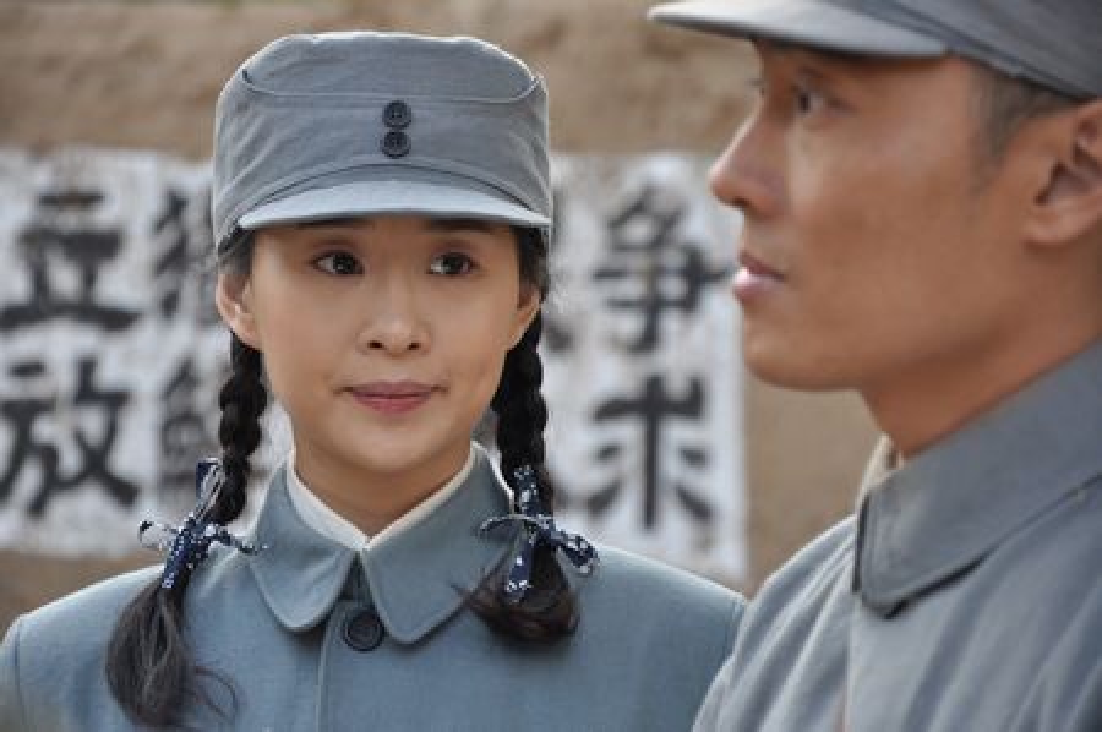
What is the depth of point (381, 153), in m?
2.605
